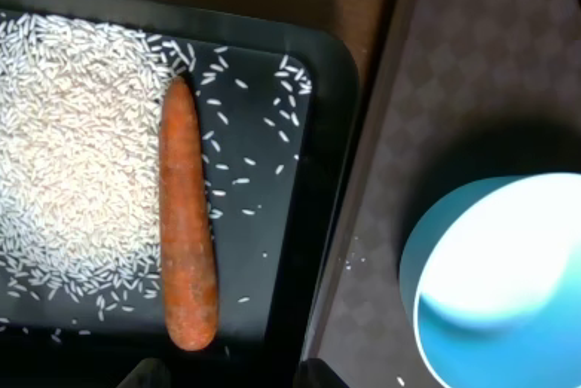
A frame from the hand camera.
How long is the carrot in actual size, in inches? 5.1 inches
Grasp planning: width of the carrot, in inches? 0.8 inches
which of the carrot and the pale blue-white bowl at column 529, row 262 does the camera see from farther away the pale blue-white bowl
